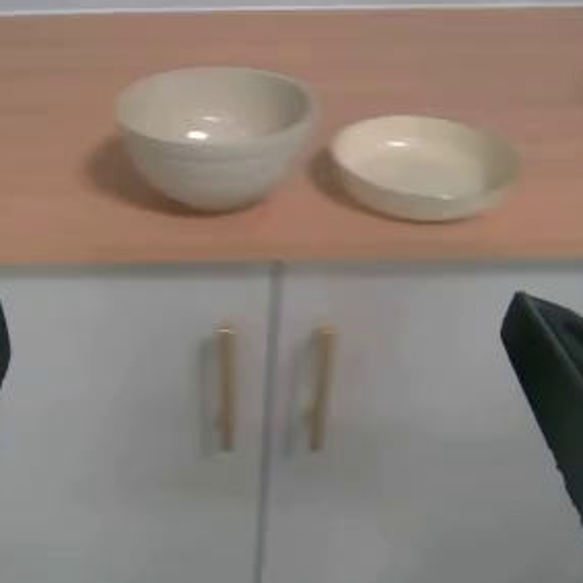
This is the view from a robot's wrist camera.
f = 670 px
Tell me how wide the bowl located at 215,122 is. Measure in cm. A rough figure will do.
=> About 12 cm.
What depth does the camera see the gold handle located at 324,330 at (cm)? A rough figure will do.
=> About 53 cm.
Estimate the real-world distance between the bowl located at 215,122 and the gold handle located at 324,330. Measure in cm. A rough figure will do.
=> About 19 cm.
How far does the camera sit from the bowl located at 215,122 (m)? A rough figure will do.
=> About 0.53 m.
